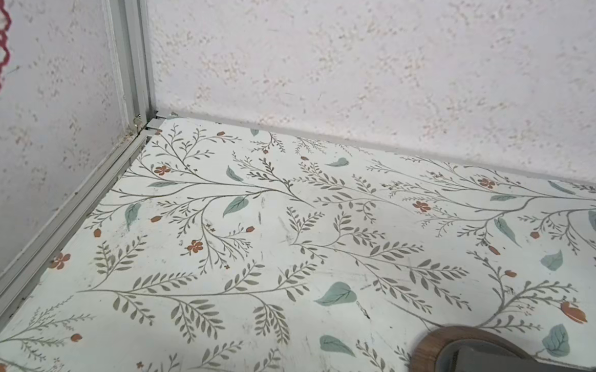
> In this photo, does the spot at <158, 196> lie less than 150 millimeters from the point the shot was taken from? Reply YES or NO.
NO.
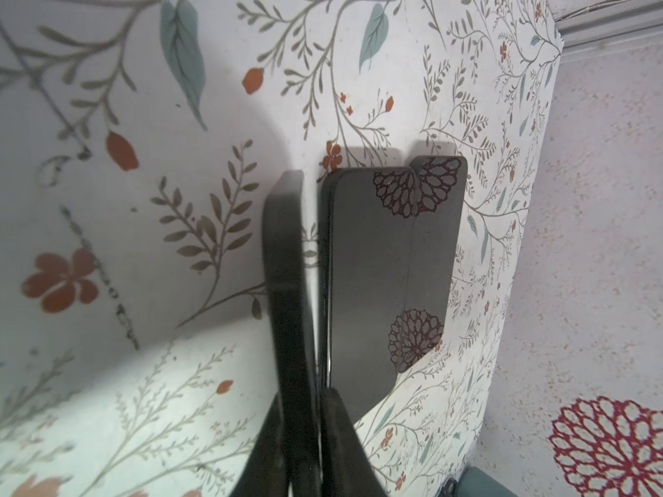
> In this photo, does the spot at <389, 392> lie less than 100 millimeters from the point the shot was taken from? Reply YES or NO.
NO.
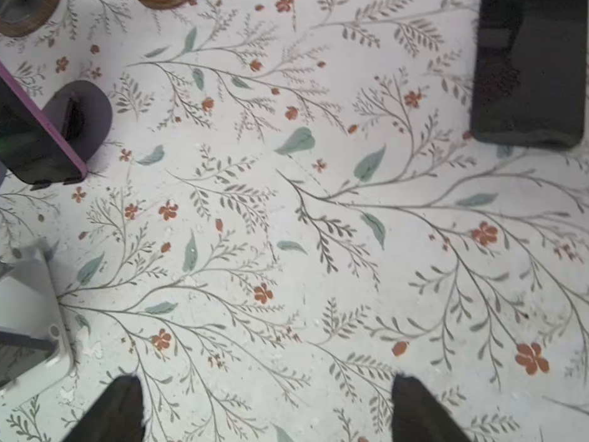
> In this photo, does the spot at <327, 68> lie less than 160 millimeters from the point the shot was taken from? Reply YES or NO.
NO.
